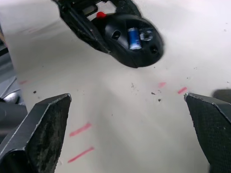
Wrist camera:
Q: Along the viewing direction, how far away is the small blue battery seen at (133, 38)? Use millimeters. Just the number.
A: 178
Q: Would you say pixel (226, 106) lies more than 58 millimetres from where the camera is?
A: yes
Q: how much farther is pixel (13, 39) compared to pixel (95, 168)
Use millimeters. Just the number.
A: 125
